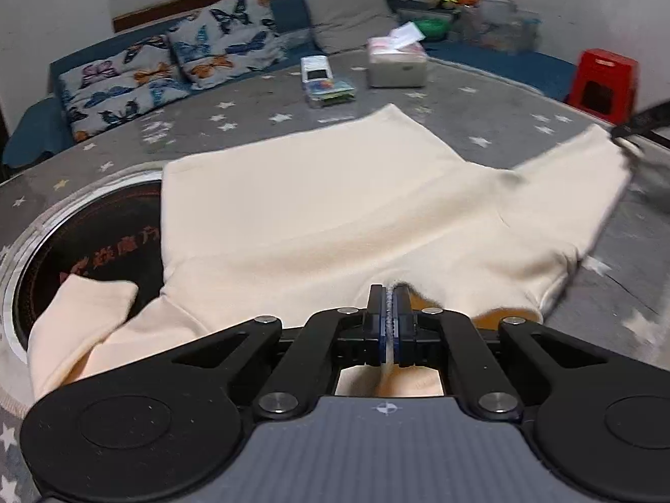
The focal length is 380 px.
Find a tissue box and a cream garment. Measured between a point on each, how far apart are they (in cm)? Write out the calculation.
Tissue box: at (393, 68), depth ≈ 53.6 cm
Cream garment: at (286, 226), depth ≈ 28.5 cm
Gap in the image plane ≈ 23.3 cm
Depth gap = 53.6 - 28.5 = 25.1 cm
Distance = sqrt(gap in the image plane^2 + depth gap^2) = sqrt(23.3^2 + 25.1^2) = 34.2 cm
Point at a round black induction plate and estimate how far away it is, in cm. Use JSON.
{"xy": [111, 240], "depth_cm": 27.8}
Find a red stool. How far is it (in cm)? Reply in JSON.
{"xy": [604, 84], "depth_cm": 155.0}
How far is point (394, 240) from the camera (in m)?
0.266
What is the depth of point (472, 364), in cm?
7.2
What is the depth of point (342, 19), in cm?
216.3
